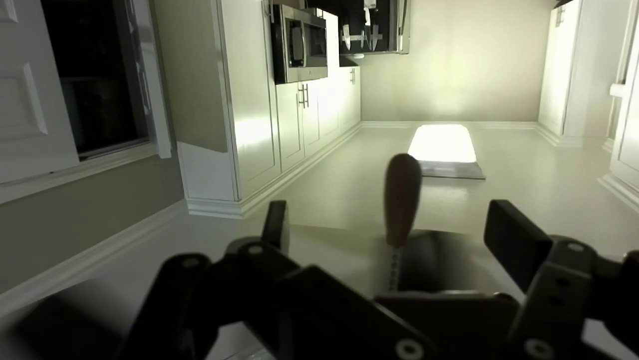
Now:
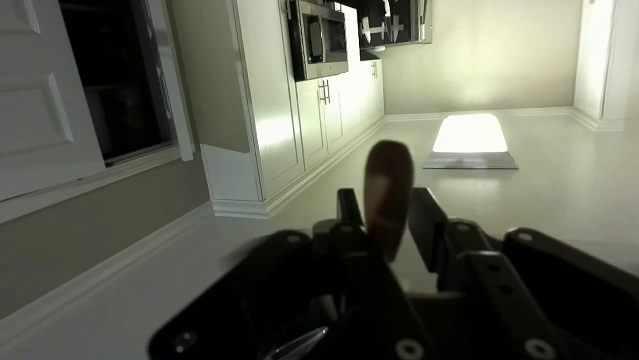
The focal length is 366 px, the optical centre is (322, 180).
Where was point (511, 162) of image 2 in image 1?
[479, 172]
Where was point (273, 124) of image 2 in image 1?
[252, 125]
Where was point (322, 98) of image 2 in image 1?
[301, 101]
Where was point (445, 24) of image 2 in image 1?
[422, 36]
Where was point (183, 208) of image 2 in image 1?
[157, 205]
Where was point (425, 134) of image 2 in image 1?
[399, 141]
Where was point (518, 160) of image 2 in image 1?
[486, 171]
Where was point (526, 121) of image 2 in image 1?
[495, 133]
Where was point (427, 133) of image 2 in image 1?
[401, 141]
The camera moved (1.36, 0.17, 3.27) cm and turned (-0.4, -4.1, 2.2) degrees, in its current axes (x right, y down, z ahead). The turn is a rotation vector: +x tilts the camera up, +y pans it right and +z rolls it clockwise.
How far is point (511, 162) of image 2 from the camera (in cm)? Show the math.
Same point in image 1: (479, 172)
Lens distortion: small
Corrected for the turn = (479, 172) rotated by (0.4, 4.1, -2.2) degrees = (511, 162)
Shift in x = 511 - 511 = 0 px, too small to triangulate
Depth ~ 230.5 cm
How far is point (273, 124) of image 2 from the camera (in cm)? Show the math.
Same point in image 1: (252, 125)
Lens distortion: small
Corrected for the turn = (252, 125) rotated by (0.4, 4.1, -2.2) degrees = (277, 125)
Shift in x = 277 - 273 = 4 px, too small to triangulate
Depth ~ 179.2 cm
